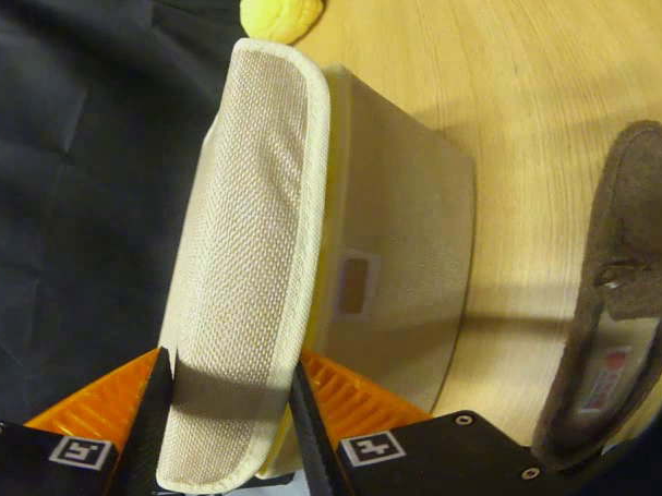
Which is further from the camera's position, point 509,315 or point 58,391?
point 58,391

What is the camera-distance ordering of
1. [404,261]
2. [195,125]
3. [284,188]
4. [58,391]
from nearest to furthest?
[284,188], [404,261], [58,391], [195,125]

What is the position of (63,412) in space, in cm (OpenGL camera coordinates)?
(-7.3, -6.2, -7.5)

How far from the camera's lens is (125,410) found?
8.7cm

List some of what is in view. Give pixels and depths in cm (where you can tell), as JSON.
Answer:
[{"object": "counter", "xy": [531, 60]}, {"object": "dark brown felt-like shoe", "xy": [636, 279]}, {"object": "storage box", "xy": [406, 236], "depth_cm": 21.2}, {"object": "bumpy yellow ball", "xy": [281, 7], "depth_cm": 45.5}]

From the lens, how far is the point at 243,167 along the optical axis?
0.125m

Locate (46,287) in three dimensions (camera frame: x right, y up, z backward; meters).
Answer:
(-0.680, -0.138, -0.675)

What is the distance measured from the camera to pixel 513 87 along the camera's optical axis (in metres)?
0.274

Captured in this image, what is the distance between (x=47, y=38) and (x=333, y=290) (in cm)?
110.1

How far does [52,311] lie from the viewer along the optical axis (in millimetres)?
686

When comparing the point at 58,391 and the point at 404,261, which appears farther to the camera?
the point at 58,391

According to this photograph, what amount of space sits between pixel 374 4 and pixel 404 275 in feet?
1.539

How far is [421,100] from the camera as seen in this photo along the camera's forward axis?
1.175 ft

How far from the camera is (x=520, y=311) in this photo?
255 mm

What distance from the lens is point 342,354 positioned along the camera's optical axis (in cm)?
17.8

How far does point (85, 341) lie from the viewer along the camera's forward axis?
2.457 ft

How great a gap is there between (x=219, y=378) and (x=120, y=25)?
1.129m

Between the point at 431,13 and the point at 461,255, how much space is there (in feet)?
1.095
